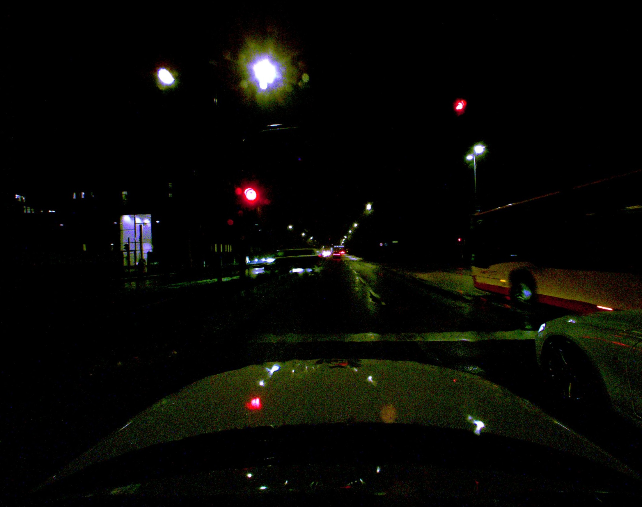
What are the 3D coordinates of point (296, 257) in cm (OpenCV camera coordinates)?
(-187, 32, 2359)

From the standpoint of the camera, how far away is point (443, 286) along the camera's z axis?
1176 cm

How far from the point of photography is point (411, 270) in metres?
20.8

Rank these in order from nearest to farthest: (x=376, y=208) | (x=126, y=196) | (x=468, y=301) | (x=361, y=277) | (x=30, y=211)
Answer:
1. (x=30, y=211)
2. (x=468, y=301)
3. (x=361, y=277)
4. (x=126, y=196)
5. (x=376, y=208)

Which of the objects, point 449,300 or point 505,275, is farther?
point 449,300

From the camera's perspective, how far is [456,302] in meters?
8.18

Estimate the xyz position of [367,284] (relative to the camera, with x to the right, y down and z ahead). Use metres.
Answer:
(2.29, 1.45, 13.42)

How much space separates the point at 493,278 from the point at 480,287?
31.6 inches

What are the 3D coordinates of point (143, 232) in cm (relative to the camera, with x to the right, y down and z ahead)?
(-1784, -213, 2961)

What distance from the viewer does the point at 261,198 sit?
29.2 ft

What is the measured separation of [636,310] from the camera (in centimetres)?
251

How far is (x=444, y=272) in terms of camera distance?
713 inches

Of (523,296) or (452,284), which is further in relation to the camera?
(452,284)

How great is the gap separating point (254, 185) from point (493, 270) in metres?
7.81

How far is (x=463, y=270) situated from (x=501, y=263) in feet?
38.6

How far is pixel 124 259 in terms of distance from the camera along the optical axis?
3377 centimetres

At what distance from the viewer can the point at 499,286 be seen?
318 inches

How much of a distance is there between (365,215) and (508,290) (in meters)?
50.6

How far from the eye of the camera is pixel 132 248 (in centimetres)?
2921

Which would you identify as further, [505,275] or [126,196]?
[126,196]

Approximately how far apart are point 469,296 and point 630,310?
6.78 m

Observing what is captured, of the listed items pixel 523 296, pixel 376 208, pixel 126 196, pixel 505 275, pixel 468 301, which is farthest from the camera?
pixel 376 208

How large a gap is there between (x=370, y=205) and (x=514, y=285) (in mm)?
46536
